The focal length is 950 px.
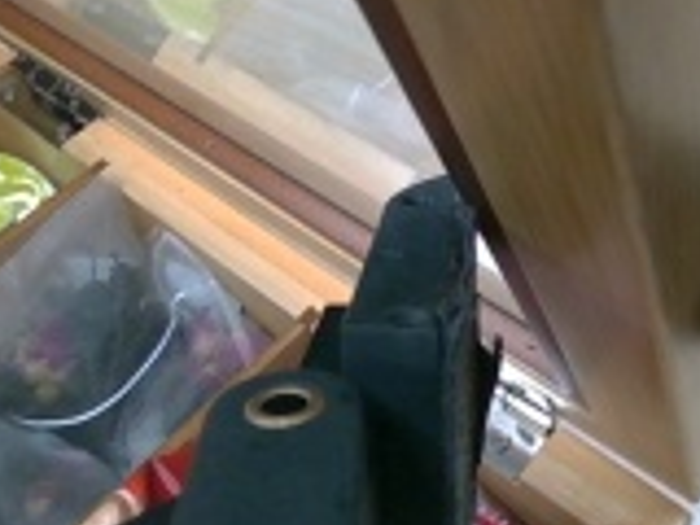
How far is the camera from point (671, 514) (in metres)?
0.151

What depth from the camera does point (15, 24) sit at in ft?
0.825

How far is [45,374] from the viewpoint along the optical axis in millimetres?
206

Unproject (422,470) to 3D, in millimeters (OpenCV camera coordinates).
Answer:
(6, 16, 76)

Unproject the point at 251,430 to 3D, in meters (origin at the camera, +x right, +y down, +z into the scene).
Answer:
(-0.006, 0.012, 0.070)

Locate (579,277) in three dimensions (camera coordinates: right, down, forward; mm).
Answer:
(23, 2, 92)

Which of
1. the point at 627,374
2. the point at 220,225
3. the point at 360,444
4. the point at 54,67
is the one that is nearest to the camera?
the point at 360,444

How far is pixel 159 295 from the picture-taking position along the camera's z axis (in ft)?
0.697

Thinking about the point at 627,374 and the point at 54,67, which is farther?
the point at 54,67

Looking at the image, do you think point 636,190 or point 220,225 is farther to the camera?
point 220,225

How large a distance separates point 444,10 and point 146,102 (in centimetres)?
16.5

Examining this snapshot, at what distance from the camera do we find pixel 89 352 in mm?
209

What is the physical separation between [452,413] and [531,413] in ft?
0.314

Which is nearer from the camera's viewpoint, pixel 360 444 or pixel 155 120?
pixel 360 444

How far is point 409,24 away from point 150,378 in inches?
5.77

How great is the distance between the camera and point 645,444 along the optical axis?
0.140m

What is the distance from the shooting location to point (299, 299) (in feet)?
0.630

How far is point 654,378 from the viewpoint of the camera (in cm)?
10.3

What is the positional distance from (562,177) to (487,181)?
0.034 ft

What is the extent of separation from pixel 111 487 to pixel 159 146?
74 millimetres

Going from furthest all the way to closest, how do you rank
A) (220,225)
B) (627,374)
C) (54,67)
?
(54,67) > (220,225) > (627,374)

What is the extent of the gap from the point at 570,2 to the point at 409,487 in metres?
0.039

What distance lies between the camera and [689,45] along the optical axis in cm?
7.0
